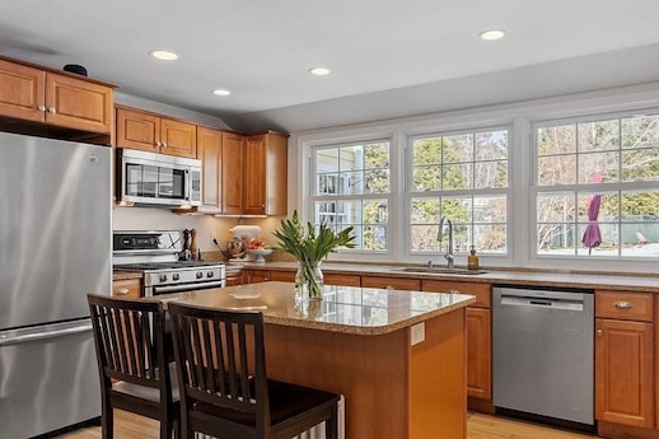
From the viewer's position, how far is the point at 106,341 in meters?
2.05

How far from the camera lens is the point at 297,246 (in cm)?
239

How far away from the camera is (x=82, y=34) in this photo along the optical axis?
316cm

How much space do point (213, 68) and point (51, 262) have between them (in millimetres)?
1704

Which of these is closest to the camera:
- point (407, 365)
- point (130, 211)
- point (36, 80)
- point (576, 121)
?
point (407, 365)

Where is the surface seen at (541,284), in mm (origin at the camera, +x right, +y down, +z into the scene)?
(1354, 415, 3244)

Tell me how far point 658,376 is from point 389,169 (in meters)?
2.71

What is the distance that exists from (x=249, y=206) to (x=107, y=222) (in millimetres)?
1924

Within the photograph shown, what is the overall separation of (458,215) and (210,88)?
234cm

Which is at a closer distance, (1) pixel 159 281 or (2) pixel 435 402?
(2) pixel 435 402

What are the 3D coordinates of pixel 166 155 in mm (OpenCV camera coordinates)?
(-1376, -534, 4443)

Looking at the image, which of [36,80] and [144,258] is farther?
[144,258]

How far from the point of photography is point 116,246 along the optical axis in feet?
14.5

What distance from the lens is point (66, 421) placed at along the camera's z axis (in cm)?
318

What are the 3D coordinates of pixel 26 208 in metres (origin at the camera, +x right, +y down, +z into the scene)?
(-1.72, -0.06, 3.01)

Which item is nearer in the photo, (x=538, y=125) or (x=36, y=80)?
(x=36, y=80)

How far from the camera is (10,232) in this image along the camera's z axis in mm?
2938

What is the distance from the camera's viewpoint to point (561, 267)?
12.6ft

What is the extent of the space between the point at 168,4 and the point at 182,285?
2.20 metres

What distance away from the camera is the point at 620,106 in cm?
367

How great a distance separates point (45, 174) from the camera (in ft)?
10.2

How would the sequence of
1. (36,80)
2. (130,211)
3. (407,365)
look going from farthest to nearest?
(130,211) > (36,80) > (407,365)

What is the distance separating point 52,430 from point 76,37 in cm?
235
